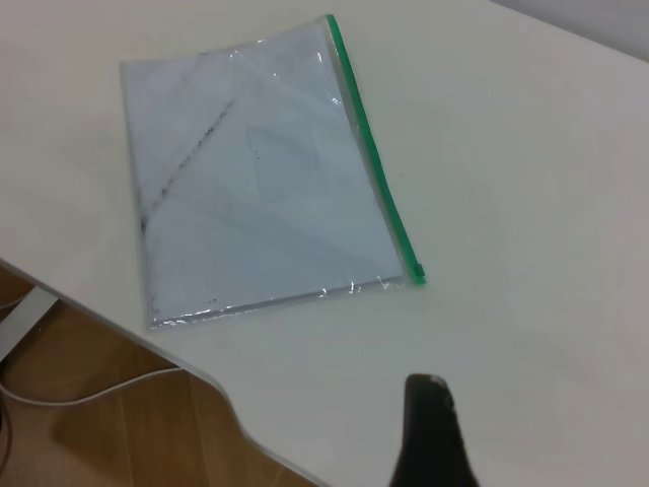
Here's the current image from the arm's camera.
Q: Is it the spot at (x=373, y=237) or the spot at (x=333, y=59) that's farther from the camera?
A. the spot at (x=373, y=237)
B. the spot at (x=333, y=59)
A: B
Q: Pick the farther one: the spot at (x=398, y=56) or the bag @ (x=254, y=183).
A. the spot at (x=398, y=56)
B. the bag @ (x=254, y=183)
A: A
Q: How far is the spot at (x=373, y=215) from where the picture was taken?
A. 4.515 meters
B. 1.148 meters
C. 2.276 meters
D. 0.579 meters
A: D
